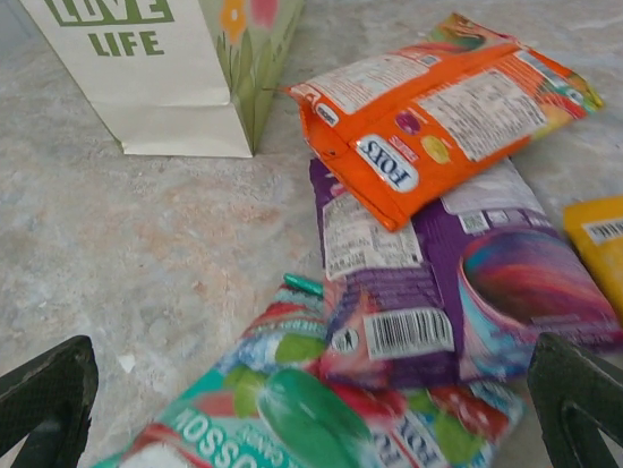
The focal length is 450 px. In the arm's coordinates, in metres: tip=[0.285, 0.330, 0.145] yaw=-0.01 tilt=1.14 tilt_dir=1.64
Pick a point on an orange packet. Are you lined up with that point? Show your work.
Orange packet: at (404, 122)
Spot straight below the gripper: (354, 441)
Offset right in the image ≈ 0.039 m
Offset up in the image ≈ 0.157 m
Image right, in the arm's axes = (cos(yaw), sin(yaw)) = (cos(-0.01), sin(-0.01)) = (1.000, -0.010)
Image up, in the arm's axes = (-sin(yaw), cos(yaw)) = (0.010, 1.000)
Move = offset right × image right + offset up × image up = 0.039 × (1.000, -0.010) + 0.157 × (0.010, 1.000) = (0.041, 0.157) m
New position = tip + move = (0.285, 0.330) + (0.041, 0.157) = (0.326, 0.487) m
Distance to move = √(0.041² + 0.157²) = 0.162 m
Lined up (within 0.02 m)? 0.162 ≥ 0.02, so no
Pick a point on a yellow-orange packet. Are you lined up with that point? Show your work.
Yellow-orange packet: at (615, 232)
Spot straight below the gripper: (354, 441)
Offset right in the image ≈ 0.139 m
Offset up in the image ≈ 0.096 m
Image right, in the arm's axes = (cos(yaw), sin(yaw)) = (cos(-0.01), sin(-0.01)) = (1.000, -0.010)
Image up, in the arm's axes = (-sin(yaw), cos(yaw)) = (0.010, 1.000)
Move = offset right × image right + offset up × image up = 0.139 × (1.000, -0.010) + 0.096 × (0.010, 1.000) = (0.140, 0.095) m
New position = tip + move = (0.285, 0.330) + (0.140, 0.095) = (0.425, 0.425) m
Distance to move = √(0.140² + 0.095²) = 0.169 m
Lined up (within 0.02 m)? 0.169 ≥ 0.02, so no
